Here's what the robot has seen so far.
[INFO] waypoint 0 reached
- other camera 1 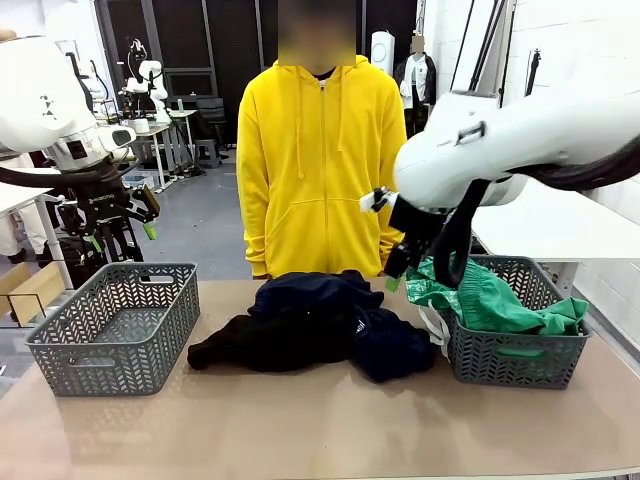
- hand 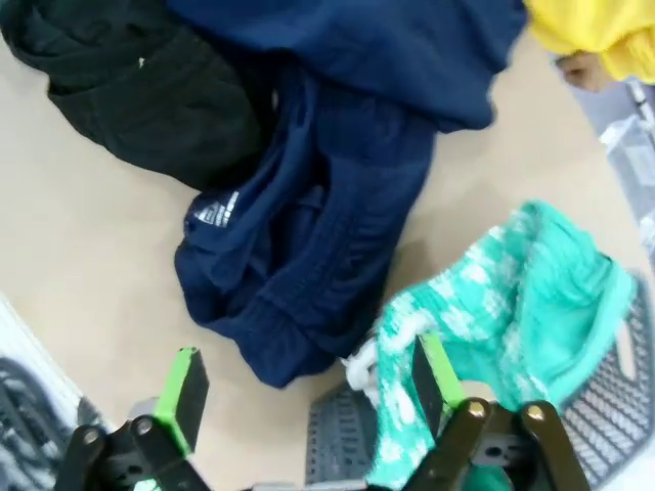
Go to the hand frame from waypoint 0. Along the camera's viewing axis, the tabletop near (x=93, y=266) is 29.6 cm out.
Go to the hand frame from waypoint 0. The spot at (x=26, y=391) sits 44.4 cm from the camera.
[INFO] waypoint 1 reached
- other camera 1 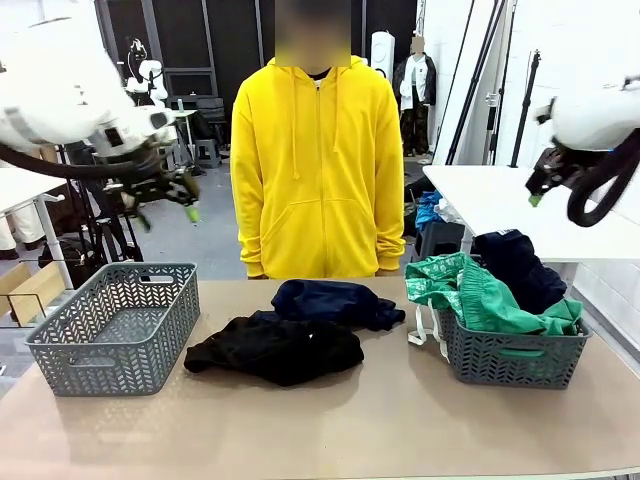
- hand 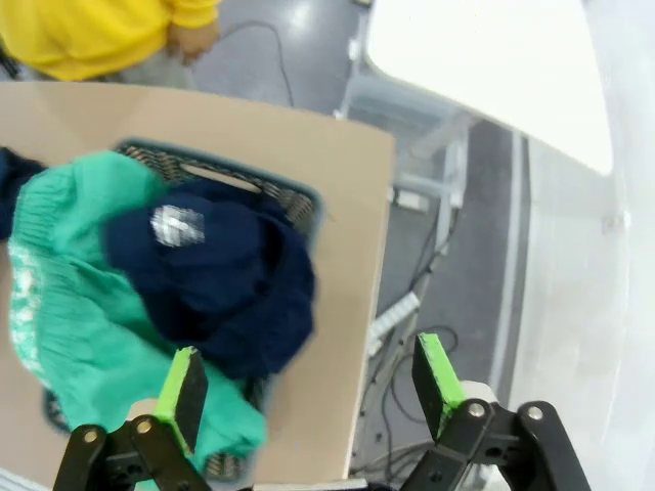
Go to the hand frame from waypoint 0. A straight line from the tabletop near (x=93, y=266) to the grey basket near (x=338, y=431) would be 25.8 cm long.
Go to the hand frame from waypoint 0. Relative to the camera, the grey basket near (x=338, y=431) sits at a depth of 27.1 cm.
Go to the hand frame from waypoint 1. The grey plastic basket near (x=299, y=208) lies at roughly 36.8 cm from the camera.
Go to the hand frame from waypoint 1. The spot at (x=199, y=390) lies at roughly 12.4 cm from the camera.
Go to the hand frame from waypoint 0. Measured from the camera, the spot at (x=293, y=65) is 22.6 cm away.
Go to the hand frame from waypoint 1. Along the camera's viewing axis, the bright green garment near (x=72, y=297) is 23.6 cm out.
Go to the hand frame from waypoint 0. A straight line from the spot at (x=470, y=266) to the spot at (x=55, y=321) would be 37.2 cm long.
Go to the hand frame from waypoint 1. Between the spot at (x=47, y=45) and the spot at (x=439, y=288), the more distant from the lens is the spot at (x=439, y=288).
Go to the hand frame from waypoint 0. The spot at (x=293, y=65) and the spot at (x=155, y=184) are 15.3 cm apart.
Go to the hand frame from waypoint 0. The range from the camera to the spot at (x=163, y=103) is 20.0 cm.
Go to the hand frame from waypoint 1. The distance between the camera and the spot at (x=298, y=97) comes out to 142.1 cm.
